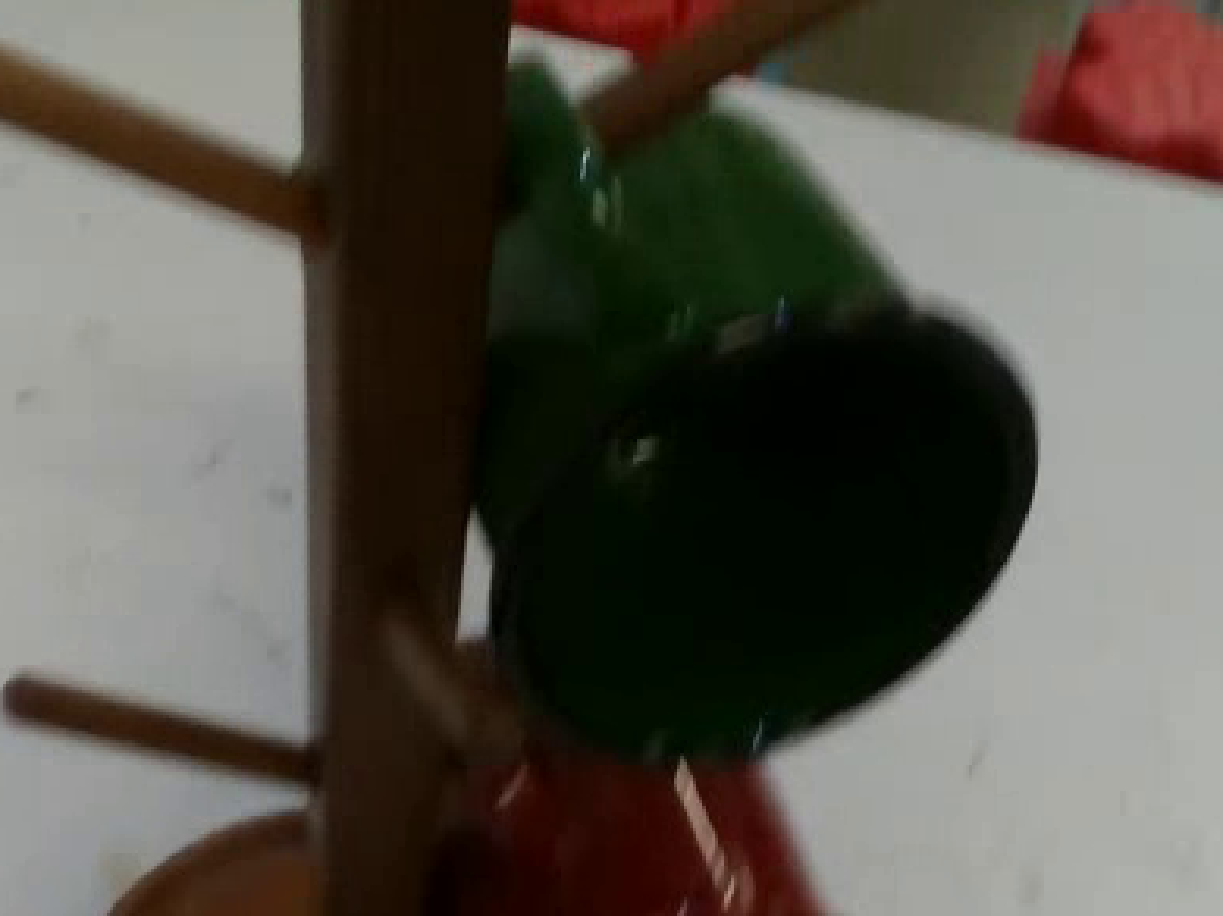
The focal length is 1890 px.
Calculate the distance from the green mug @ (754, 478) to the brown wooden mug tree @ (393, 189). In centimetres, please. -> 9.6 centimetres.
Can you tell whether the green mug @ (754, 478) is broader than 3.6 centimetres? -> Yep.
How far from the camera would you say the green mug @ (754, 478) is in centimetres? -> 32.6 centimetres.
